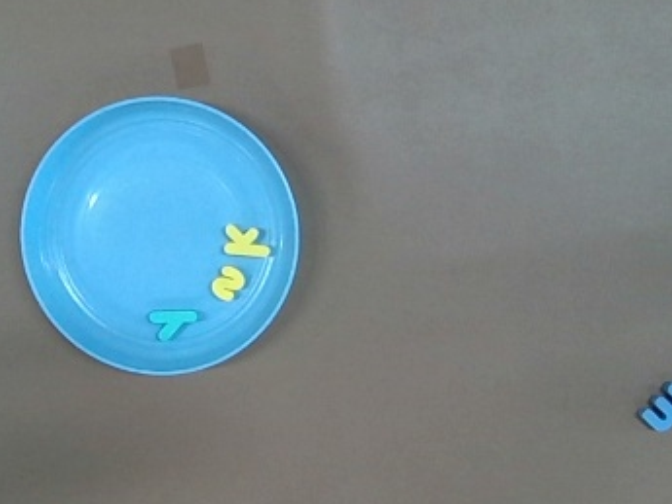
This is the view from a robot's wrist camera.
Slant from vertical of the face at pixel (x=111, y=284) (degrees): 88
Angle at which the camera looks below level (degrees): 82
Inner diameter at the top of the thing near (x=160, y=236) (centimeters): 19
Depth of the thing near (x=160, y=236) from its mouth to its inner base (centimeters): 2
